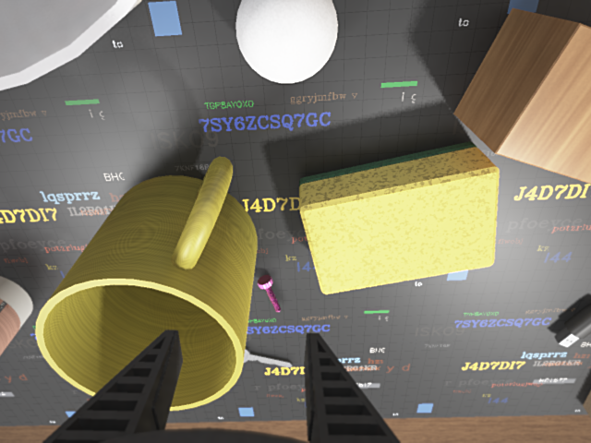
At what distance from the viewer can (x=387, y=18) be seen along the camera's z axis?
171 mm

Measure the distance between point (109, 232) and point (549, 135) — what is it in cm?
18.5

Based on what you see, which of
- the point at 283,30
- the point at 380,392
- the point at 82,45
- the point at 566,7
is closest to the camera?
the point at 82,45

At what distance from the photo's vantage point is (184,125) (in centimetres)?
19.7

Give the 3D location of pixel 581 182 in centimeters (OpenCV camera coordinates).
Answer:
(15.5, -2.1, 21.7)

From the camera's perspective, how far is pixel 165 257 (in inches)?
6.21

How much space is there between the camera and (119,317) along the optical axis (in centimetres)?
21.8

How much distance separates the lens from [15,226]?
0.756 feet

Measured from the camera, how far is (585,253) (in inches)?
9.64

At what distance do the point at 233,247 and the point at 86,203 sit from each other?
0.320 feet

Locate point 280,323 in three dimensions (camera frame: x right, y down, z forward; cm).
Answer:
(-1.1, 7.3, 27.9)

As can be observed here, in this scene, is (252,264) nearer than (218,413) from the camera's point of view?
Yes

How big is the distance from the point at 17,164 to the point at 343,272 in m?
0.18

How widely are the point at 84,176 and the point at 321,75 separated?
13.8cm

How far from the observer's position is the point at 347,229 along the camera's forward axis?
19.4cm

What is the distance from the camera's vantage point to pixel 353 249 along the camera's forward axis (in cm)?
20.2

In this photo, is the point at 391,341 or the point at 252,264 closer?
the point at 252,264
